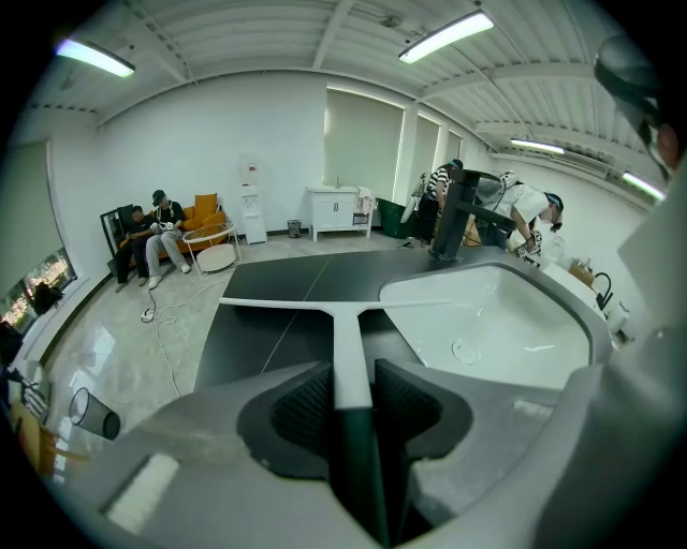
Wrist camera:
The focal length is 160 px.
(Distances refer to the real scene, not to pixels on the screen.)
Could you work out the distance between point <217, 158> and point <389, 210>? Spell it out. two hundred seventy-nine centimetres
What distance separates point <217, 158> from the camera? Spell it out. one hundred sixty-two centimetres
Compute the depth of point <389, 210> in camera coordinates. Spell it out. two hundred fifty-four centimetres
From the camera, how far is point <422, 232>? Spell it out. two hundred nine centimetres
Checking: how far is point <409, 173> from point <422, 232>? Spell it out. one hundred sixty-one centimetres
